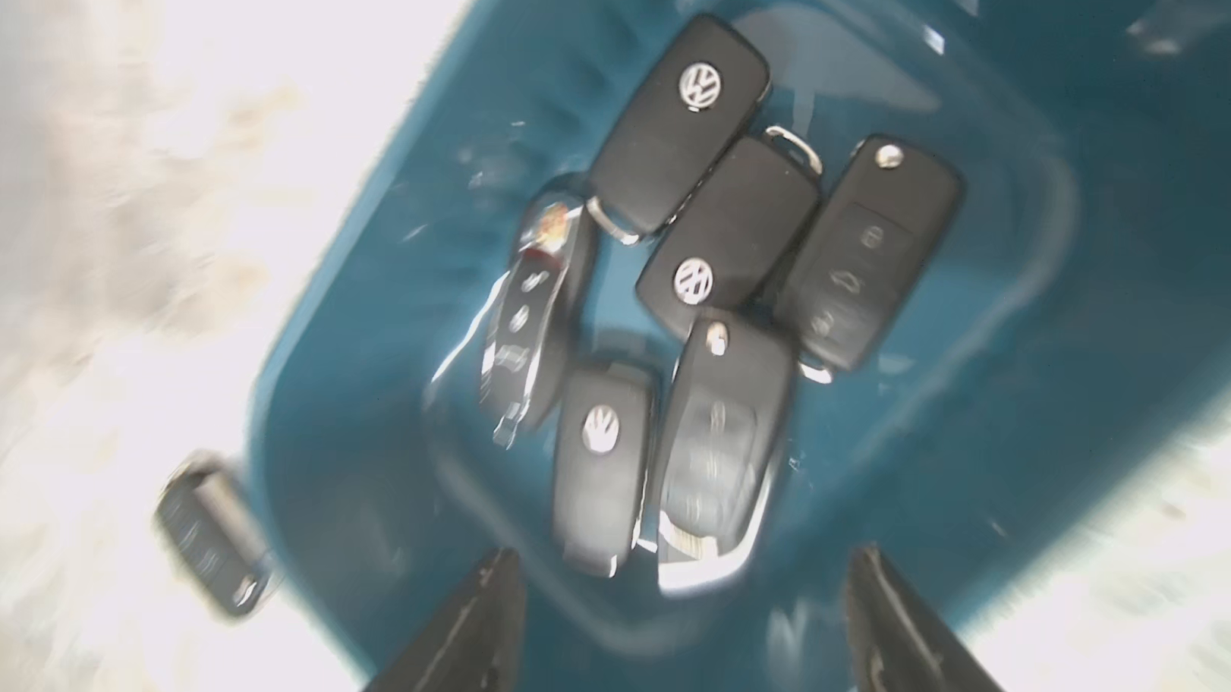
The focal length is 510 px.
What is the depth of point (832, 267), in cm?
15.2
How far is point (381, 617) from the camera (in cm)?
15.7
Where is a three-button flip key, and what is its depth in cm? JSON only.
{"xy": [693, 105], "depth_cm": 16.0}
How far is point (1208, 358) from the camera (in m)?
0.096
